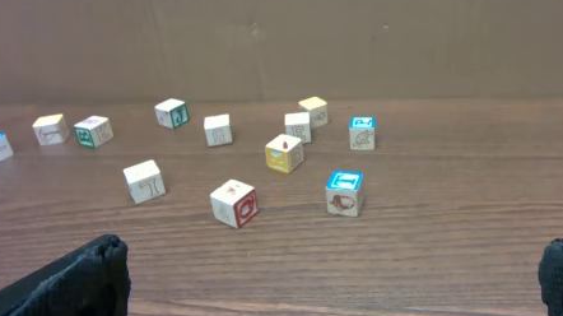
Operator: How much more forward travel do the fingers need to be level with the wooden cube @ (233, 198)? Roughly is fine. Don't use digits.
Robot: twenty-four centimetres
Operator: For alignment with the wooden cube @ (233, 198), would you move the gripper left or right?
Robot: left
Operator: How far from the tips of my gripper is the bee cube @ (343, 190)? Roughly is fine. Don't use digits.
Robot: twenty-nine centimetres
